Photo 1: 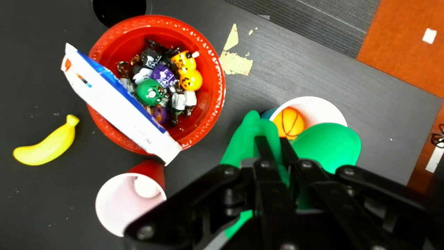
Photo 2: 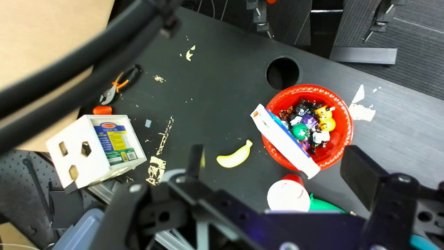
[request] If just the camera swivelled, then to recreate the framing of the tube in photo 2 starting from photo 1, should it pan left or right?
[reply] left
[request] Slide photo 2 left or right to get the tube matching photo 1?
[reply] left
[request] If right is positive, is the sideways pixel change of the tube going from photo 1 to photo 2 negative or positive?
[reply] positive
